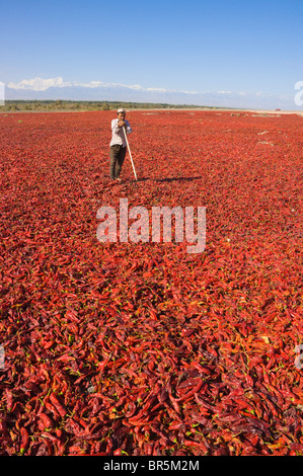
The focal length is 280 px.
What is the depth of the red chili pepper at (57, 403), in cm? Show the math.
Opposite edges: (50, 395), (64, 415)
True size ≈ 31.1 cm
Size in pixels = √((64 − 50)² + (415 − 395)²) = 24 px
Distance = focal length × true size / size in pixels = 280 × 31.1 / 24 = 362.8 cm
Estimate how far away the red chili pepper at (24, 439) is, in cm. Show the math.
Opposite edges: (23, 426), (23, 454)
True size ≈ 31.0 cm
Size in pixels = 454 − 426 = 28 px
Distance = focal length × true size / size in pixels = 280 × 31.0 / 28 = 310.0 cm
